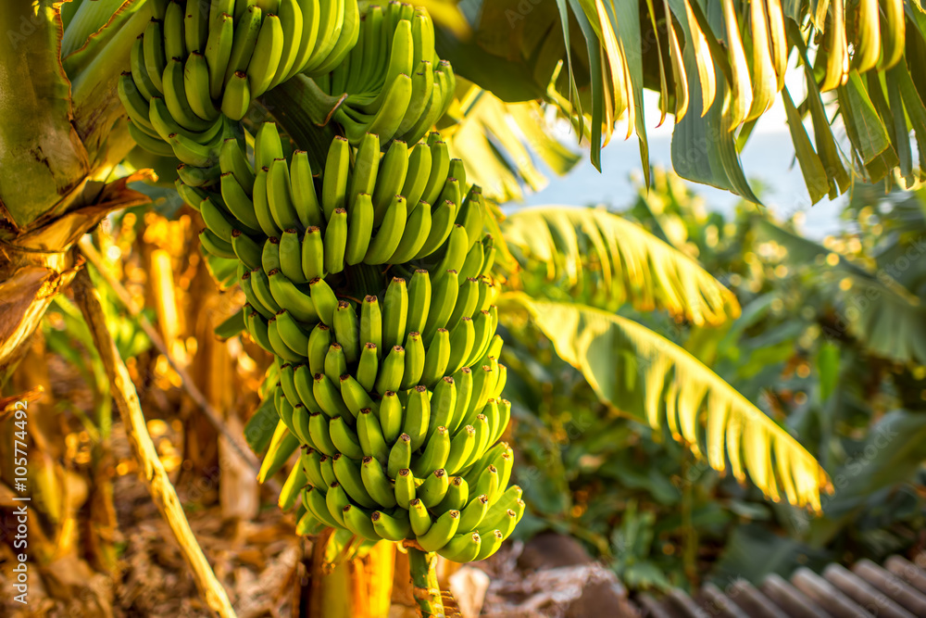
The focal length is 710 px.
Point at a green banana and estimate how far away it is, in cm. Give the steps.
Location: (218, 49)
Opposite edges: (217, 15), (218, 99)
Size in the image = sqrt((218 - 217)^2 + (99 - 15)^2) = 84 px
True size ≈ 13.8 cm
Distance from the camera = focal length * true size / size in the image = 710 * 13.8 / 84 = 116.6 cm
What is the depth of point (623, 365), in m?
2.447
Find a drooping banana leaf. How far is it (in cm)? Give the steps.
Location: (678, 397)
Opposite edges: (514, 292), (831, 489)
Size in the image = sqrt((831 - 514)^2 + (489 - 292)^2) = 373 px
True size ≈ 125.8 cm
Distance from the camera = focal length * true size / size in the image = 710 * 125.8 / 373 = 239.5 cm
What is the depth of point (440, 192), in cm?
128.6
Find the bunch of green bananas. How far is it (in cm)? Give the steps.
Location: (374, 334)
Opposite edges: (270, 123), (452, 557)
Size in the image = sqrt((452 - 270)^2 + (557 - 123)^2) = 471 px
True size ≈ 80.7 cm
Distance from the camera = focal length * true size / size in the image = 710 * 80.7 / 471 = 121.6 cm
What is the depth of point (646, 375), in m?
2.390
